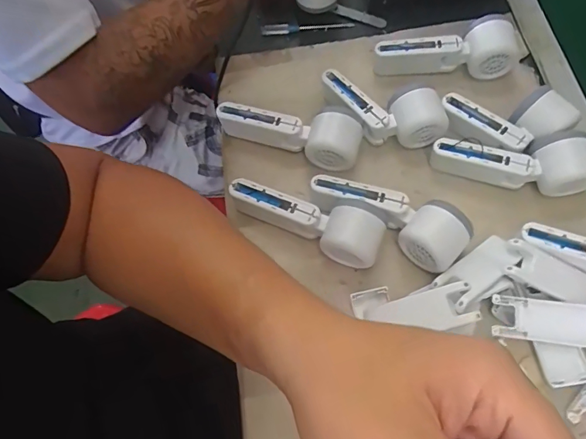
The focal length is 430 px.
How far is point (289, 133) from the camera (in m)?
0.47
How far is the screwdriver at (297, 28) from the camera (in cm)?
58.5
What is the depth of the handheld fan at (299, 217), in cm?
44.4
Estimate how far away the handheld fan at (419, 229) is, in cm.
44.4
